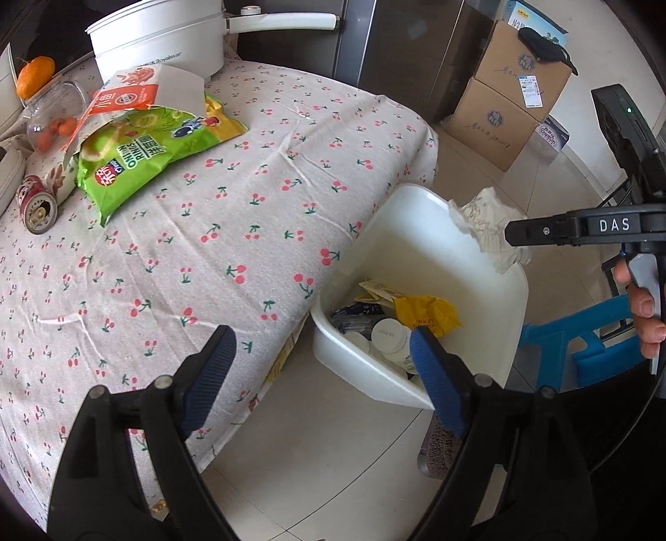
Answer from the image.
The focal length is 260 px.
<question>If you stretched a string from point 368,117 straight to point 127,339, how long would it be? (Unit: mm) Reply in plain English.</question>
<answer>Point 368,117 and point 127,339 sit about 331 mm from each other.</answer>
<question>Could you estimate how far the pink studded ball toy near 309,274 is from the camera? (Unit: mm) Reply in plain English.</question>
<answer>This photo doesn't show any pink studded ball toy.</answer>
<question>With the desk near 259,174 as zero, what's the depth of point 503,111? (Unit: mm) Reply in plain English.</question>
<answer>The distance from the camera to point 503,111 exceeds that to the desk near 259,174 by 463 mm.</answer>
